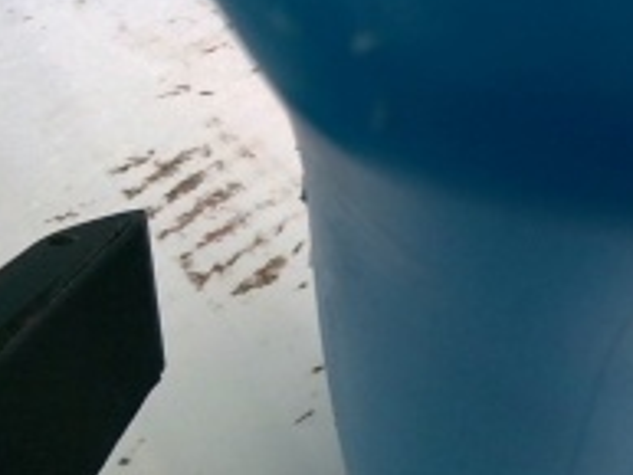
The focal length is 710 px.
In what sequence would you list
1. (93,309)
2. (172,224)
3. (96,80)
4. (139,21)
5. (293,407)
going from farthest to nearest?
(139,21) → (96,80) → (172,224) → (293,407) → (93,309)

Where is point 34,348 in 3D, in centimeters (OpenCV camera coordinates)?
(-2.7, 1.1, 7.4)

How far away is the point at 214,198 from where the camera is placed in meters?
0.219

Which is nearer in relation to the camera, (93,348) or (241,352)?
(93,348)

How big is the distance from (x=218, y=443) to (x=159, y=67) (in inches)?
5.92

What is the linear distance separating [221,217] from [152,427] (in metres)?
0.065

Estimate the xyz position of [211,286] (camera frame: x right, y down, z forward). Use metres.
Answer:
(-0.027, 0.013, 0.199)

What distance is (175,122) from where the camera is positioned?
0.805ft

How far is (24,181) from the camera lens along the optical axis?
236mm

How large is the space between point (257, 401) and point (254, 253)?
1.77 inches

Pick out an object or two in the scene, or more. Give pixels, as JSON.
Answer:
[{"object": "bottle", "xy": [555, 296]}]

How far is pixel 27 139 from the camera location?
0.249m

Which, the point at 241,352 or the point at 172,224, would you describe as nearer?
the point at 241,352

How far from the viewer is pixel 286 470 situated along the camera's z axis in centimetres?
16.2

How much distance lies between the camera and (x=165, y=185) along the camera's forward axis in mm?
227

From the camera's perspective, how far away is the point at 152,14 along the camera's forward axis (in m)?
0.291

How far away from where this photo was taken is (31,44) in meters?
0.286
